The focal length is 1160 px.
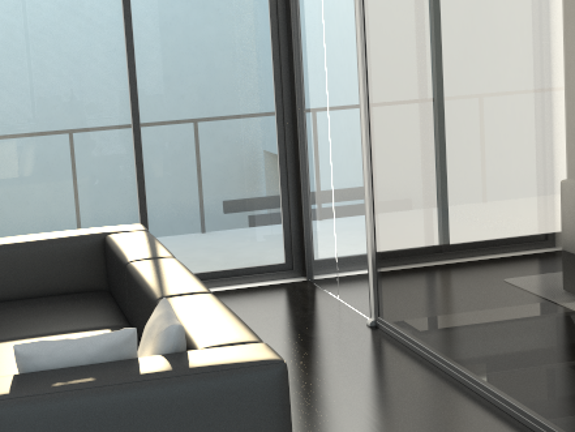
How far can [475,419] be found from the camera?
186 inches

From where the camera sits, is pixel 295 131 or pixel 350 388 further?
pixel 295 131

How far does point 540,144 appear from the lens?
4281 mm

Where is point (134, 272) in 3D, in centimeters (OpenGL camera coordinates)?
(-63, -23, -477)

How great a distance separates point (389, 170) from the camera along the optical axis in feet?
19.0

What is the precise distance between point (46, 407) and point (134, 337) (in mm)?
408

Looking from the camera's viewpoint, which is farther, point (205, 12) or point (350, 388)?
point (205, 12)

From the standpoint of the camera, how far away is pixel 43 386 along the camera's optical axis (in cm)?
323

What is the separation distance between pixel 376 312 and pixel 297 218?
1412 mm

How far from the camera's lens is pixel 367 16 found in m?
5.88

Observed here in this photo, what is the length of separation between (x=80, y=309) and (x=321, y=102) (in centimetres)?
219

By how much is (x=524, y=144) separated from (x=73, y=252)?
2363 millimetres

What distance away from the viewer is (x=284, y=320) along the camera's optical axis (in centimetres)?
645

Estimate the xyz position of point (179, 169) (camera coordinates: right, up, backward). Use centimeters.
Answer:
(-68, 29, -723)

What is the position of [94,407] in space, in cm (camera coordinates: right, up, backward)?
(-54, -54, -323)

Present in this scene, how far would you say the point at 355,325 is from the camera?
20.5 ft

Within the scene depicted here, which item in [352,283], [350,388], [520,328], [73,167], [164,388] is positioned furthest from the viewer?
[73,167]

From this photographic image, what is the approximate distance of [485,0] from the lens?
15.0 ft

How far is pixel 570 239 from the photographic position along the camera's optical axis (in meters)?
4.14

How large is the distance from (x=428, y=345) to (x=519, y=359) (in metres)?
0.95

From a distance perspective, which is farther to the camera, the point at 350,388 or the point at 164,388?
the point at 350,388

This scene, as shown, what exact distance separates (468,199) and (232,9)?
2.78 metres

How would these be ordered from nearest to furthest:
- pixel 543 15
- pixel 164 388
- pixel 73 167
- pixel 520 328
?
pixel 164 388 → pixel 543 15 → pixel 520 328 → pixel 73 167
